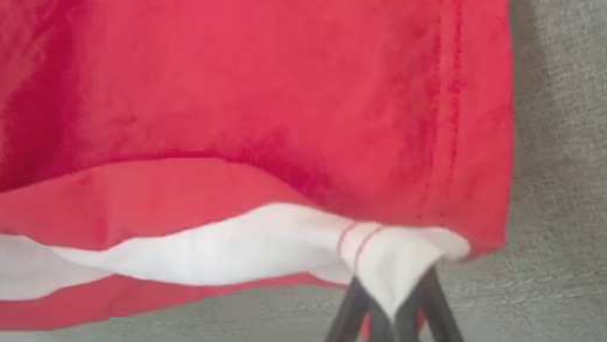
Operator: depth of the garment at (189, 25)
Options: 521 mm | 237 mm | 351 mm | 774 mm
Robot: 237 mm
Operator: Between pixel (481, 155) and pixel (142, 145), how much farther out is the latter?
Options: 182 mm | 92 mm
Robot: 92 mm
Operator: If you measured straight from the garment at (189, 25) to pixel (519, 166) with a ruler, what would you get?
Options: 276 mm | 1118 mm | 137 mm | 556 mm
Robot: 137 mm
Operator: how far away is pixel (420, 172) from the camera in this shot
Options: 180 mm | 284 mm
Robot: 180 mm
